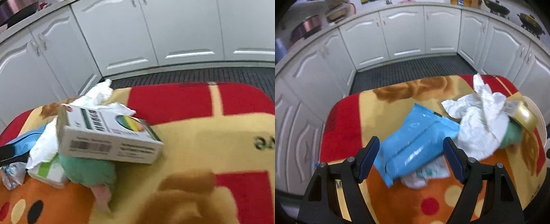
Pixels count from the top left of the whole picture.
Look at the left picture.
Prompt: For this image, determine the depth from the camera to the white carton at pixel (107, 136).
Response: around 18.2 centimeters

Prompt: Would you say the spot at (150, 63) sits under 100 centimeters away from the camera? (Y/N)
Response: N

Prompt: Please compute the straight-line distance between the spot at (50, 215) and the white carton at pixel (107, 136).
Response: around 12.4 centimeters

